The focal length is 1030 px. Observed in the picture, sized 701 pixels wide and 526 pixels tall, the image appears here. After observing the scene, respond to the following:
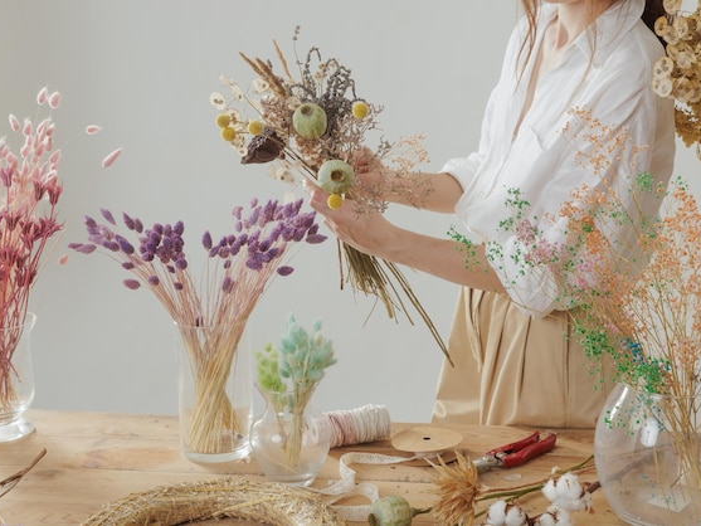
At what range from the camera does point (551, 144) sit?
212cm

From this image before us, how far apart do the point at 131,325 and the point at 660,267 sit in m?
2.86

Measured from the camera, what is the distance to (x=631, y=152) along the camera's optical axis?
6.57 feet

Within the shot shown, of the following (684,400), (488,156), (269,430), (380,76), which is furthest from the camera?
(380,76)

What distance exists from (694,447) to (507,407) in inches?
31.7

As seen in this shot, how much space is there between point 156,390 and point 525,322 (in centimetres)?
217

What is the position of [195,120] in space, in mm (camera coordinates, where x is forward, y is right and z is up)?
(3803, -573, 528)

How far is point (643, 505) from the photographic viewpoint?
1632 mm

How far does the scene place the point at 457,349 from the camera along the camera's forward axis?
2.56 metres

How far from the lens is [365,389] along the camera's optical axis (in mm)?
3952

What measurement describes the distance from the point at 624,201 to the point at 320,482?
2.58 feet

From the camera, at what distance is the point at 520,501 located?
1.76 meters

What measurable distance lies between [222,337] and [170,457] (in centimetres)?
26

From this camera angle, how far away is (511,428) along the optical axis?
2064mm

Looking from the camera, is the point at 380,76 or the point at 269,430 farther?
the point at 380,76

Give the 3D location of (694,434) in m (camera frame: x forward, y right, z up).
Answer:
(1.57, 0.52, -0.26)

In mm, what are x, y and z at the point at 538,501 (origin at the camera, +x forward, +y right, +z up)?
(1755, 319, -406)

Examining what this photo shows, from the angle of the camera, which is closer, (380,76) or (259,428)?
(259,428)

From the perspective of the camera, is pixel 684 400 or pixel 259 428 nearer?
pixel 684 400

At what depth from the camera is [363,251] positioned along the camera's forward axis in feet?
7.40

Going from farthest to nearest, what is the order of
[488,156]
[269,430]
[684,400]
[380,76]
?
[380,76] > [488,156] > [269,430] > [684,400]

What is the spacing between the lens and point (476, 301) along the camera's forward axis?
7.99ft

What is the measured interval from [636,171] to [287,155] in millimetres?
696
